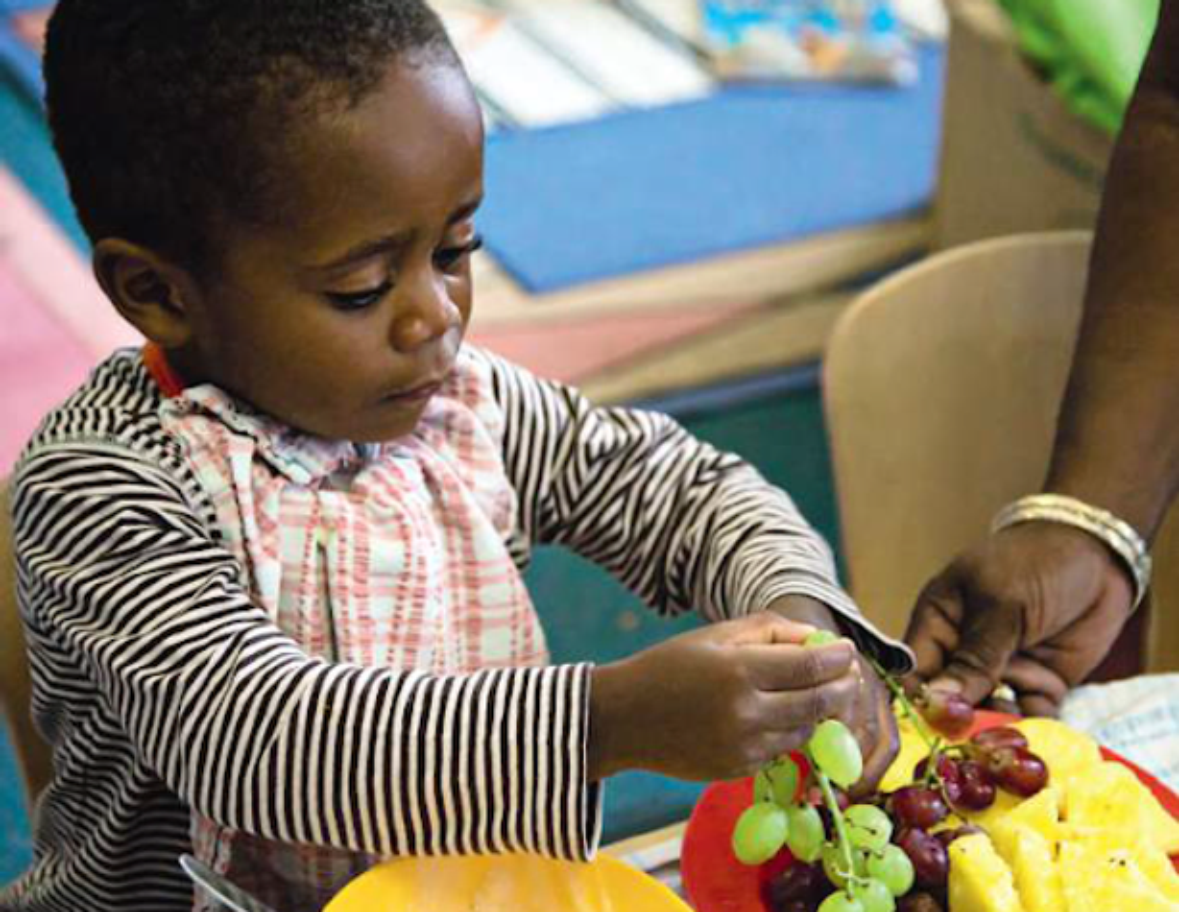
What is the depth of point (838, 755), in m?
1.005
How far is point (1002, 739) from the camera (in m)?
1.097
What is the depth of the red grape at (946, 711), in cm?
111.8
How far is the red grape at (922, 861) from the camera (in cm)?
102.7
